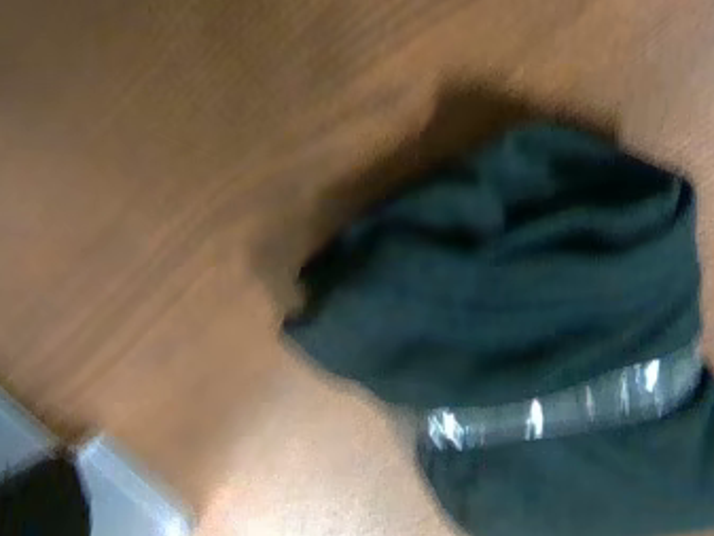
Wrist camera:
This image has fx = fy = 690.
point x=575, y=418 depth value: 0.240 m
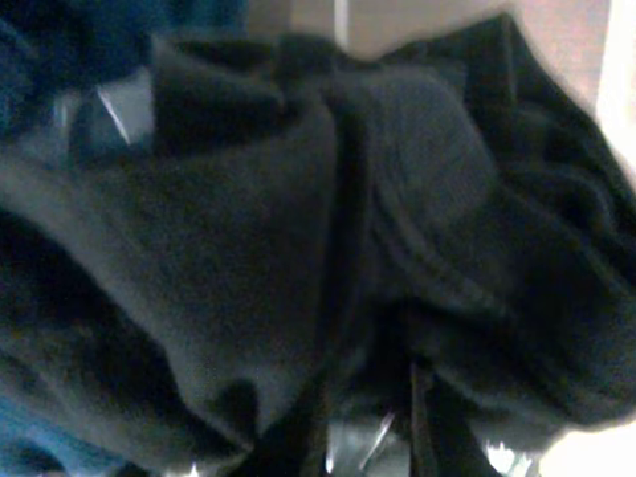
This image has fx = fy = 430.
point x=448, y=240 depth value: 0.105 m
